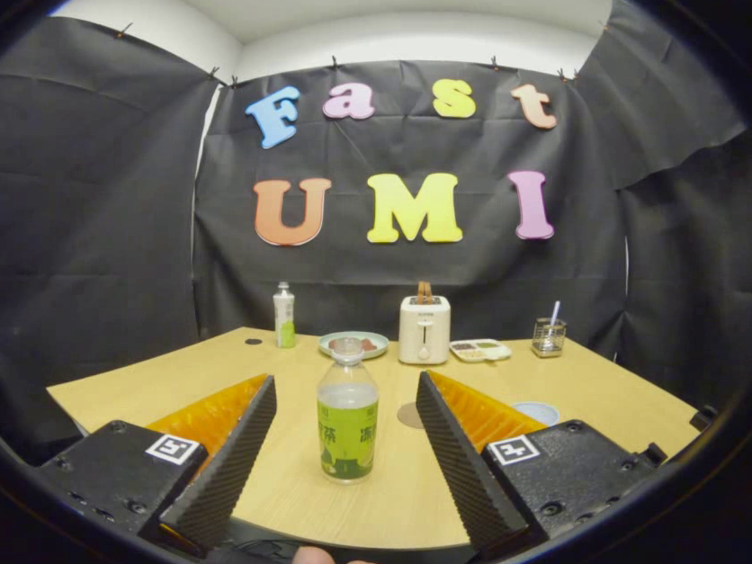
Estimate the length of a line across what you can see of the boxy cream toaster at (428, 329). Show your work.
Actual size ≈ 12.1 cm
Edge pixels: (399, 329), (450, 329)
Apparent size = 450 - 399 = 51 px
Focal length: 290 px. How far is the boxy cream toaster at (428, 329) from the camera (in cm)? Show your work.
Depth = focal length · actual size / apparent size = 290 · 12.1 / 51 = 68.8 cm
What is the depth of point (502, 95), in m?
0.95
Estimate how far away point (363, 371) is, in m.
0.23
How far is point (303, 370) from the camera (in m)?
0.59
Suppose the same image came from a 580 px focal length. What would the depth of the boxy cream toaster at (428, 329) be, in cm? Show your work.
Depth = focal length · actual size / apparent size = 580 · 12.1 / 51 = 137.6 cm
